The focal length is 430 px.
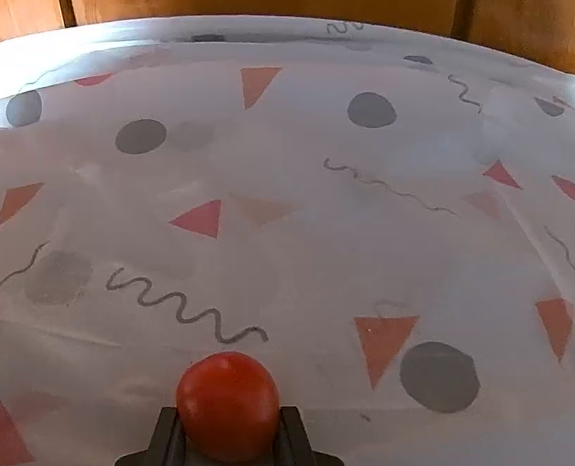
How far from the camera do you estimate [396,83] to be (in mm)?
265

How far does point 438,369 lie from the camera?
139 millimetres

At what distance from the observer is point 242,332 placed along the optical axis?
0.478 feet

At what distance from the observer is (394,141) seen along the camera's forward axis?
24.4 cm

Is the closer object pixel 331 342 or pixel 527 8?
pixel 331 342

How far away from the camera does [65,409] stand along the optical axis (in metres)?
0.12

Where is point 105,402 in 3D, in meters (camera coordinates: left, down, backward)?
(0.058, 0.053, -0.120)

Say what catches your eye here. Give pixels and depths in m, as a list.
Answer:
- red tomato [229,405]: 0.103 m

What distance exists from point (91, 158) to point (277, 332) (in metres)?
0.15

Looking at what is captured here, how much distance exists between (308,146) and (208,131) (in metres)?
0.06

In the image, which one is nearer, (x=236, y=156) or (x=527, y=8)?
(x=236, y=156)

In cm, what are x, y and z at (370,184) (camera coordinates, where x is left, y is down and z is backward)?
(-4.2, -2.5, -21.7)

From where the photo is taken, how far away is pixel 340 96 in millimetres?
261

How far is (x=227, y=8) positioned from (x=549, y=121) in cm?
29.3

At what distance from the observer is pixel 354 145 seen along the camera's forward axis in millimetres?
240

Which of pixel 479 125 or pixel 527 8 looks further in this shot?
pixel 527 8

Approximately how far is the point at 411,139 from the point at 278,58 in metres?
0.14

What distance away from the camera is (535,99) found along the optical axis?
0.26m
